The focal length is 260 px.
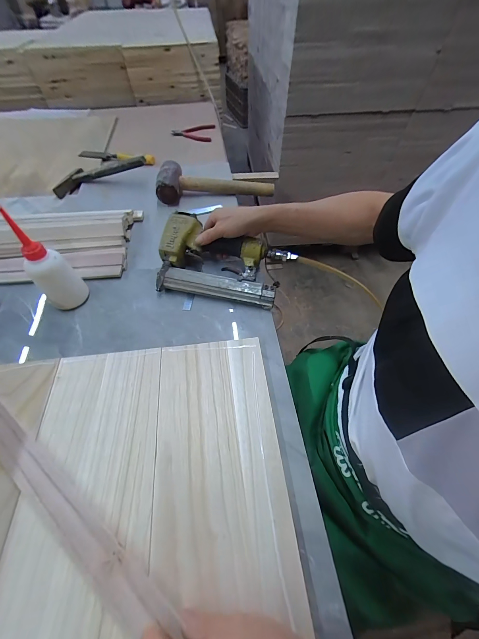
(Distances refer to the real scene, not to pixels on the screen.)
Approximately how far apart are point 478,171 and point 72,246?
0.602 m

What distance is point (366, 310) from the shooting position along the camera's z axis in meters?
1.246

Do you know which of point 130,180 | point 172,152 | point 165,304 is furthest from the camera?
point 172,152

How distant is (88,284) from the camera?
49.1 centimetres

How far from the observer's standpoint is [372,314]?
1.243m

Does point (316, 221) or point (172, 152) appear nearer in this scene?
point (316, 221)

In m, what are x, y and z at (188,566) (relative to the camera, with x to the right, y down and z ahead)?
(-0.051, 0.247, 0.262)

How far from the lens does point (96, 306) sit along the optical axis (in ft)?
1.538

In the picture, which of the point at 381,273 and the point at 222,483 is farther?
the point at 381,273

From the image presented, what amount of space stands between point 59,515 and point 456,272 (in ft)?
1.451

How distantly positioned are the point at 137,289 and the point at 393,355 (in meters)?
0.419

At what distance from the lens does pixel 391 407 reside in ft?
0.814

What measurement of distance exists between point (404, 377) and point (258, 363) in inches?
7.89

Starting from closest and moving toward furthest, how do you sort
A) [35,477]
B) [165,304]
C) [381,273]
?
[35,477] → [165,304] → [381,273]

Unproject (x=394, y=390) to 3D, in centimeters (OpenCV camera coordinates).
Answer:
(14.5, 6.6, 24.4)

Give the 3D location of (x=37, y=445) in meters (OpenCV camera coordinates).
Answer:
(-0.249, 0.156, 0.324)

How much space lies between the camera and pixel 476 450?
0.178 m

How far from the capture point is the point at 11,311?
45.4 cm

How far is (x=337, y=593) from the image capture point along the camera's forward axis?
261 mm

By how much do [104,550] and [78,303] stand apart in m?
0.358

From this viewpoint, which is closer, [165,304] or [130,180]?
[165,304]

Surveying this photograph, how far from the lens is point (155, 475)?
12.35 inches

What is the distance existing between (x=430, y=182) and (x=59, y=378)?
50.4 centimetres
